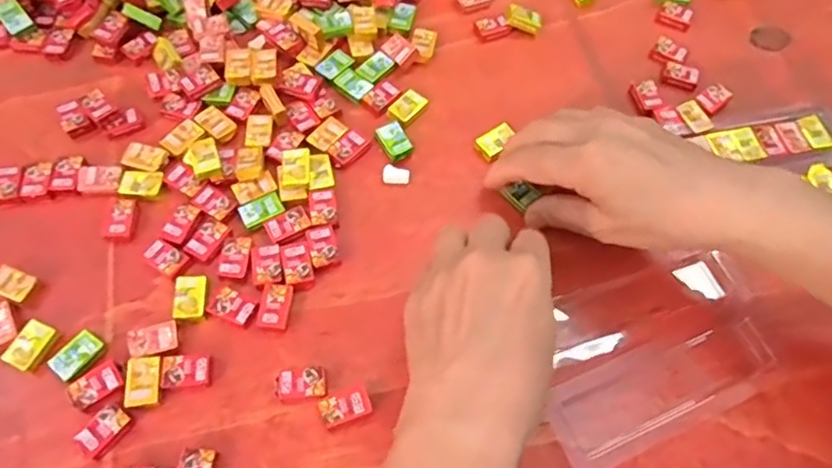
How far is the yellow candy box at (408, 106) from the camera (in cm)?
40.8
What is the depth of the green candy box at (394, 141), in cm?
39.2
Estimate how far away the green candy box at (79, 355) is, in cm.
31.7
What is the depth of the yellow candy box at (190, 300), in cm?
33.5
